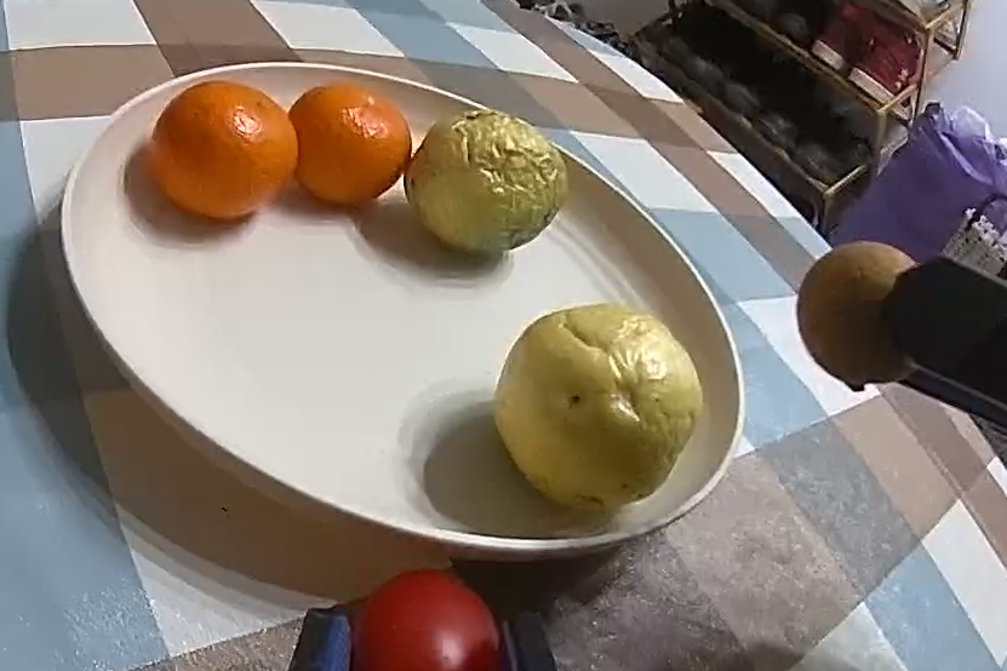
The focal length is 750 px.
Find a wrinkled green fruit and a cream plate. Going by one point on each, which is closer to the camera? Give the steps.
Wrinkled green fruit: at (600, 400), depth ≈ 17.2 cm
Cream plate: at (331, 350), depth ≈ 21.7 cm
Compare the depths: 17.2 < 21.7
Closer: wrinkled green fruit
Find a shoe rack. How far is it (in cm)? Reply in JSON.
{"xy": [937, 34], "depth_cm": 126.9}
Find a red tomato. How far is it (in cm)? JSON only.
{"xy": [425, 635], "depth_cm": 12.7}
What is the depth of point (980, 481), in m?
0.350
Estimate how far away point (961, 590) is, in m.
0.274
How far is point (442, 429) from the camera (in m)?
0.213
